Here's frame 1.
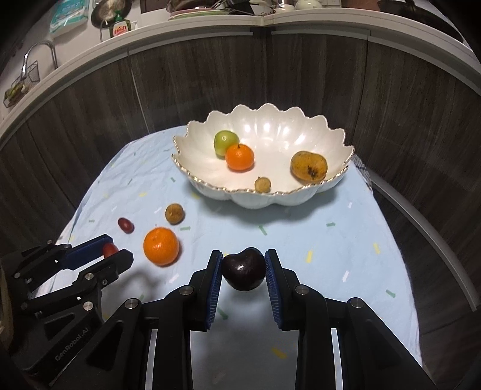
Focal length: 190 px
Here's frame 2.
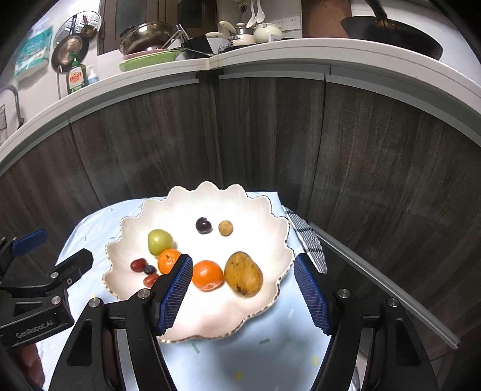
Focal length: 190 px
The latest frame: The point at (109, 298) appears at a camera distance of 0.23 m.
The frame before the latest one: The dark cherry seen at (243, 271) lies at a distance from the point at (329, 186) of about 0.16 m.
